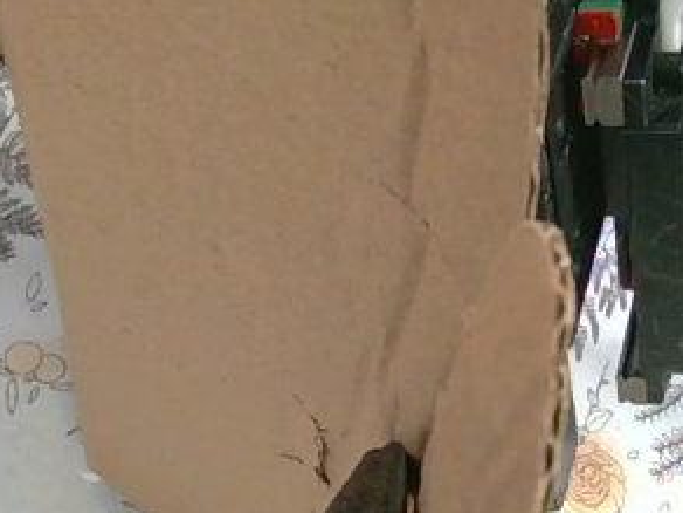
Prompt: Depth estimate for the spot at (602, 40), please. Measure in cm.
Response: 17.0 cm

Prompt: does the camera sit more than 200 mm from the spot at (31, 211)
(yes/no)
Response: yes

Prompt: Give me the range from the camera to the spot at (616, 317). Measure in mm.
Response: 340 mm

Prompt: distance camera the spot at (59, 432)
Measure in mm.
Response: 276 mm

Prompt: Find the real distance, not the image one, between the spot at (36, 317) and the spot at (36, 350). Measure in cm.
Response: 1.0 cm

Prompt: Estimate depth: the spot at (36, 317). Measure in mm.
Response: 291 mm

